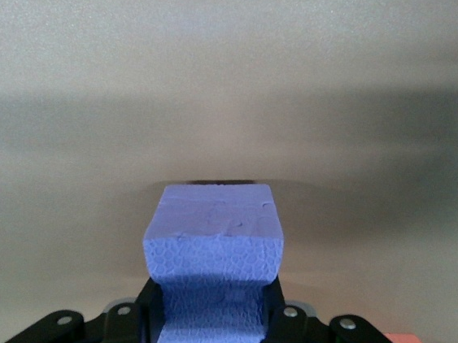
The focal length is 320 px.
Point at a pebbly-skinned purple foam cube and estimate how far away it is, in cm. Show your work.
Position in the image: (213, 237)
Opposite edges: (147, 265), (279, 265)
Span in the image = 279 - 147 = 132 px
Real span ~ 5.5 cm
Depth = focal length * real span / span in the image = 320 * 5.5 / 132 = 13.3 cm
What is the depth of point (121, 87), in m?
0.18
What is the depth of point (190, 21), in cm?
16.5
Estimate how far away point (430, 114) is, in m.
0.19
